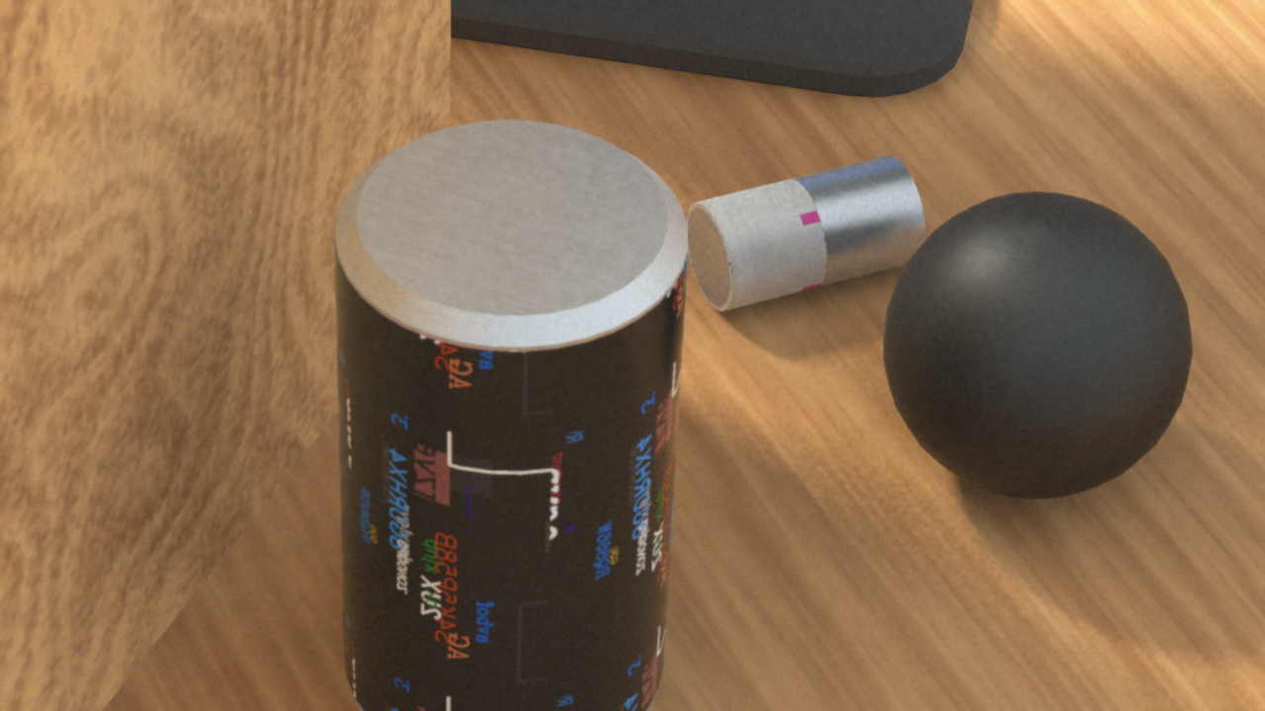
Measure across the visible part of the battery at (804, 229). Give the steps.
Actual size ≈ 2.5 cm
Edges: (792, 179), (819, 285)
Size in pixels = √((819 - 792)² + (285 - 179)²) = 109 px
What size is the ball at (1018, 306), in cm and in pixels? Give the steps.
Actual size ≈ 6.5 cm
Edges: (969, 208), (1106, 482)
Size in pixels = √((1106 - 969)² + (482 - 208)²) = 306 px
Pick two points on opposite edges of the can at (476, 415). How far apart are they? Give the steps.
Actual size ≈ 6.5 cm
Edges: (338, 415), (678, 415)
Size in pixels = 678 - 338 = 340 px
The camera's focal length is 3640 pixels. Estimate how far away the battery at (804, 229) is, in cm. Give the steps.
Distance from the camera = focal length · actual size / size in pixels = 3640 · 2.5 / 109 = 83.5 cm
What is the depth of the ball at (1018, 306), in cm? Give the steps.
Distance from the camera = focal length · actual size / size in pixels = 3640 · 6.5 / 306 = 77.3 cm
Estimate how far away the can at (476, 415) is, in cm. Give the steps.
Distance from the camera = focal length · actual size / size in pixels = 3640 · 6.5 / 340 = 69.6 cm
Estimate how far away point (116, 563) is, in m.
0.728
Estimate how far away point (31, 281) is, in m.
0.656
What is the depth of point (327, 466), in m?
0.801
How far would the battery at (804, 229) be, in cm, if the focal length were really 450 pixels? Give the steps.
Distance from the camera = focal length · actual size / size in pixels = 450 · 2.5 / 109 = 10.3 cm
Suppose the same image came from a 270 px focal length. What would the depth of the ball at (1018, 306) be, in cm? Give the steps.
Distance from the camera = focal length · actual size / size in pixels = 270 · 6.5 / 306 = 5.7 cm
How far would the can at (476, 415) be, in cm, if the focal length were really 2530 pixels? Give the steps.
Distance from the camera = focal length · actual size / size in pixels = 2530 · 6.5 / 340 = 48.4 cm
